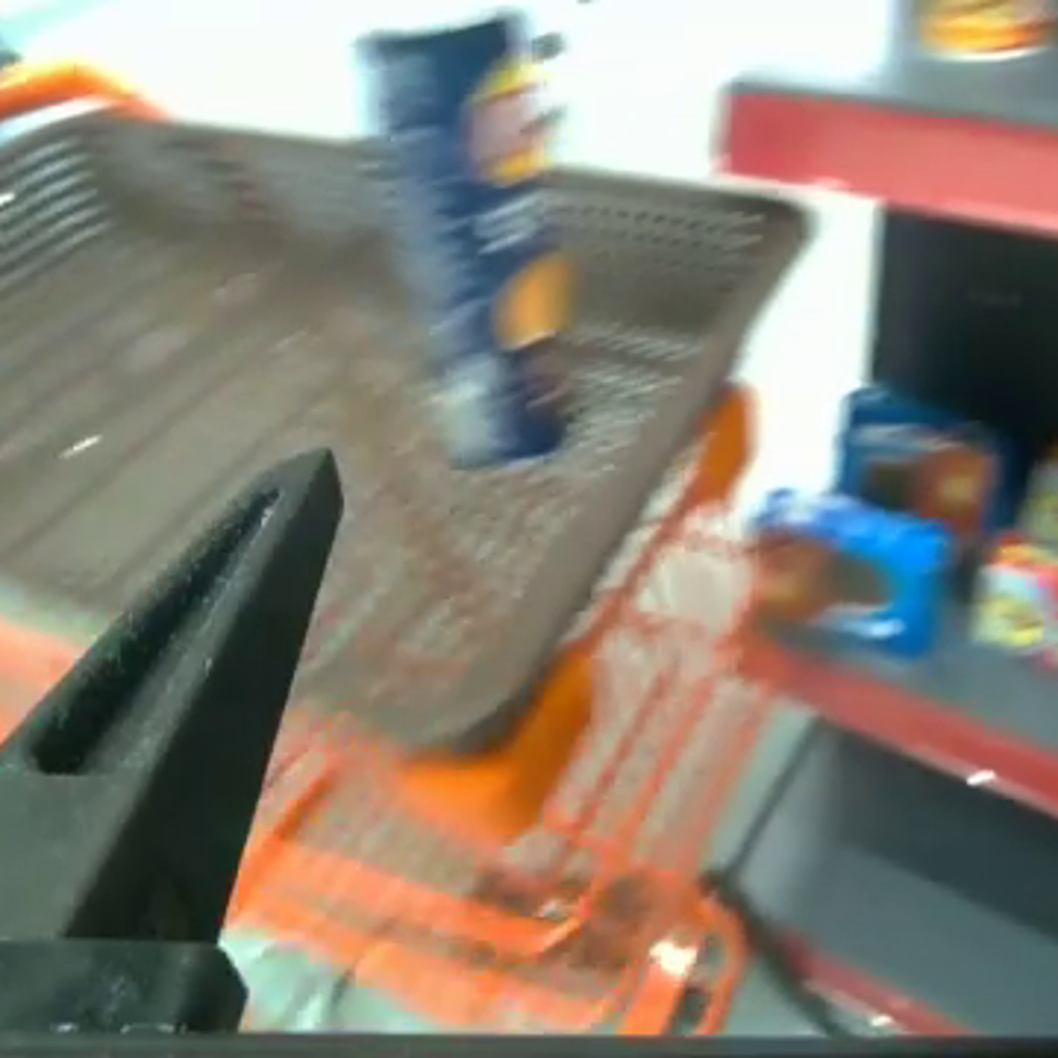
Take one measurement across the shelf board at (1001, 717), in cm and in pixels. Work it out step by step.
Real size: about 9.5 cm
Edge pixels: (973, 782), (1025, 663)
Size in pixels = sqrt((1025 - 973)^2 + (782 - 663)^2) = 130 px
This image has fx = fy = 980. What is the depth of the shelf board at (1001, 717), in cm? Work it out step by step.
Distance = focal length * real size / size in pixels = 980 * 9.5 / 130 = 71.6 cm
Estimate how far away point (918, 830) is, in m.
1.10
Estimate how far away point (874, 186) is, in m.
0.45
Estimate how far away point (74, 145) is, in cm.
64.7
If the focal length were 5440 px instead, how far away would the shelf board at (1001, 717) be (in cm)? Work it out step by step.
Distance = focal length * real size / size in pixels = 5440 * 9.5 / 130 = 397.5 cm
